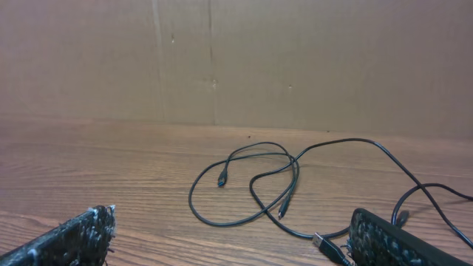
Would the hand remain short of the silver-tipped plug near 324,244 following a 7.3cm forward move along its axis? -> yes
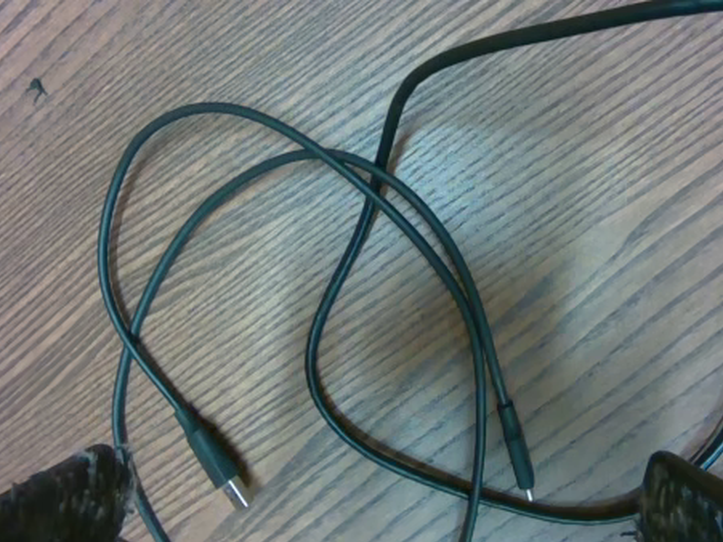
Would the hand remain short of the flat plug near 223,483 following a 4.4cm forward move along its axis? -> yes
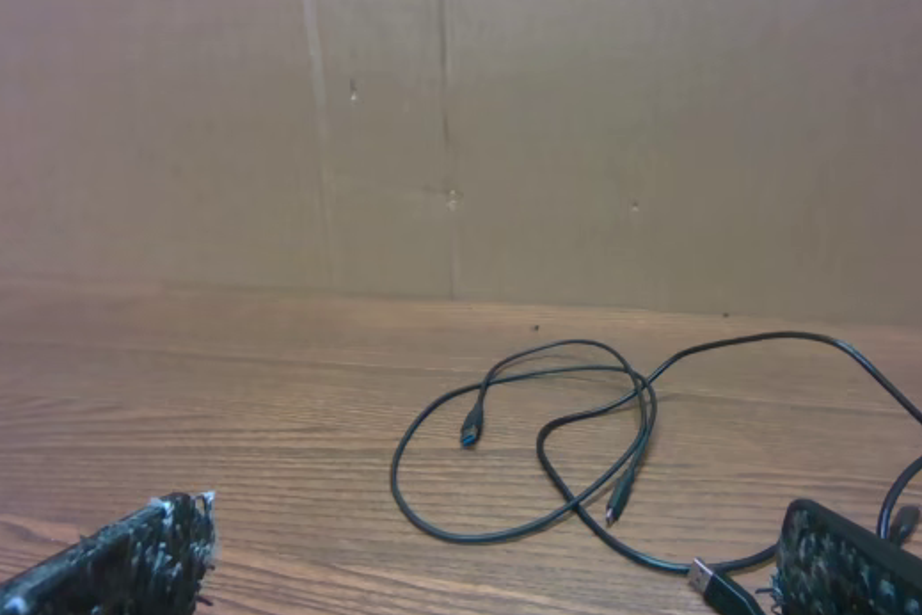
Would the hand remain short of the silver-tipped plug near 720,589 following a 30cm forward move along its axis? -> no
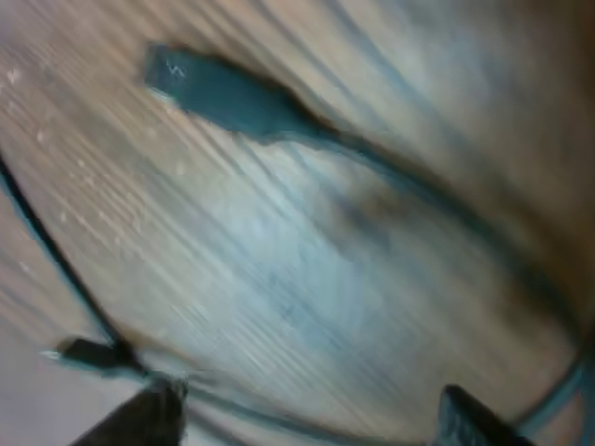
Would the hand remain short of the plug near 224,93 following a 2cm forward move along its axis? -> yes
